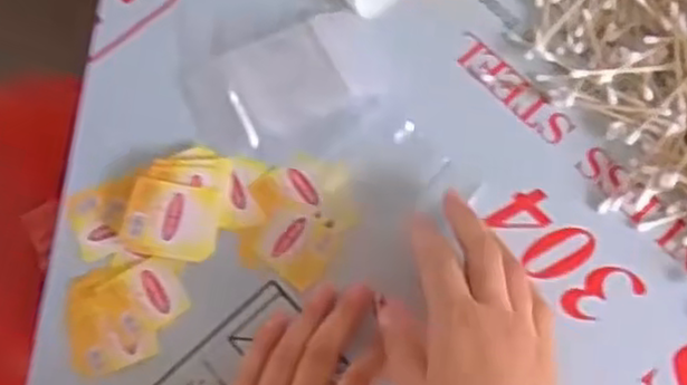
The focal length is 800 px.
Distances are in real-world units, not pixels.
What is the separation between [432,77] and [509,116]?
0.183 feet

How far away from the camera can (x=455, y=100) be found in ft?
1.675

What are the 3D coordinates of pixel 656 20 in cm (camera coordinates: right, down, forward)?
(20.4, -11.2, 50.7)

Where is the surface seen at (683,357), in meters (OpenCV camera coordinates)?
(0.191, 0.093, 0.452)

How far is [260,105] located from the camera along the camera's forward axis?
1.672 feet

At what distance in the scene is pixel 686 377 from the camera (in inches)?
17.71

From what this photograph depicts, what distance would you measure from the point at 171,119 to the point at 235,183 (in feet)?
0.199

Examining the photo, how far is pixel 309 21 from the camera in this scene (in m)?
0.527

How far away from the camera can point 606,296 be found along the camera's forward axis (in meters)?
0.469

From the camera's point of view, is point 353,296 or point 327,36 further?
point 327,36

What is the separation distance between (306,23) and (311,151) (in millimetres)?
88

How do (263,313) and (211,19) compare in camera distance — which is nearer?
(263,313)

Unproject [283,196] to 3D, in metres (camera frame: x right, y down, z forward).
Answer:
(-0.037, 0.002, 0.498)

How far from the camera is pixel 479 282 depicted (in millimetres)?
415

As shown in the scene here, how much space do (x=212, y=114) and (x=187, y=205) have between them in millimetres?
62

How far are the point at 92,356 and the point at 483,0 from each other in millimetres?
329

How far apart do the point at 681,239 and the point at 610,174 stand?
0.056 meters

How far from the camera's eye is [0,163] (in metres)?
0.787

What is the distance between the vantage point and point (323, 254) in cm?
48.6

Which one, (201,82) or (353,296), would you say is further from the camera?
(201,82)

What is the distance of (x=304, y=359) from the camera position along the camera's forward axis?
0.439m
